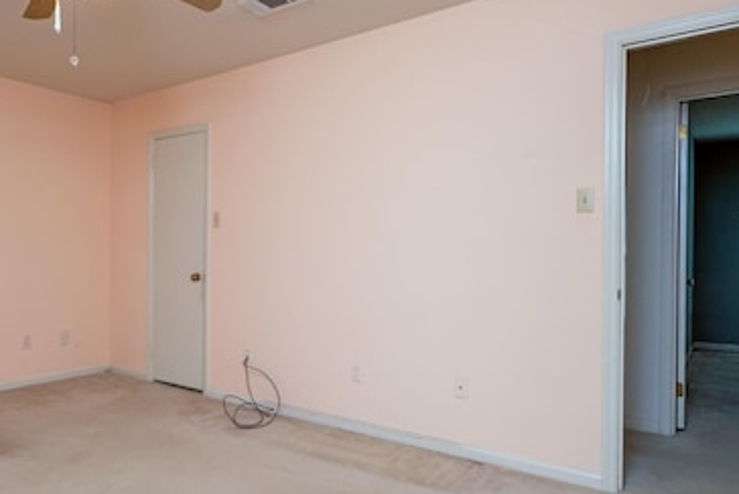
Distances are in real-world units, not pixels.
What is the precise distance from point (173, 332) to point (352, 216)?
1.97m

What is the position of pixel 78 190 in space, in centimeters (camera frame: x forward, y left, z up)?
(468, 260, 51)

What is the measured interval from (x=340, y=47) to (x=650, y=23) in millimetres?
1684

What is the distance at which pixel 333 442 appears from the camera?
335 cm

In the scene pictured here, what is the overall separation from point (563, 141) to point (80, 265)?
3.98 meters

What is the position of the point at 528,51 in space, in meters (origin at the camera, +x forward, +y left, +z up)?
(3.05, -0.77, 0.98)

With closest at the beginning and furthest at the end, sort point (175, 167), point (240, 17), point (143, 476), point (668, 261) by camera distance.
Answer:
point (143, 476)
point (240, 17)
point (668, 261)
point (175, 167)

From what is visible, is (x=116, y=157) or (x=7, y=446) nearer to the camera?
(x=7, y=446)

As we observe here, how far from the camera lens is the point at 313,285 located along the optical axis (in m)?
3.76

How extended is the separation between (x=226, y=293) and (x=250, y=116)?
133 cm

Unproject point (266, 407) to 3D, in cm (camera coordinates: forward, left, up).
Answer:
(392, 75, -114)

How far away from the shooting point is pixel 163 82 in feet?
14.3

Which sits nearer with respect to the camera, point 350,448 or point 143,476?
point 143,476

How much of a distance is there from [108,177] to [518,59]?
3.69 m

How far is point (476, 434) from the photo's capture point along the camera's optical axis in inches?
124

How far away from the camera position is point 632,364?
388 cm

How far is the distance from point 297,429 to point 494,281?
154 centimetres

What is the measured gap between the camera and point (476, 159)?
319 cm

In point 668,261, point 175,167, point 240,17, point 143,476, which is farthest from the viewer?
point 175,167

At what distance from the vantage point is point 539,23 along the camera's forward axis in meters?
3.03

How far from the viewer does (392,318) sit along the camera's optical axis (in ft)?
11.3

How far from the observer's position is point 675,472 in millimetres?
3118

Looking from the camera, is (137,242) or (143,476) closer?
(143,476)
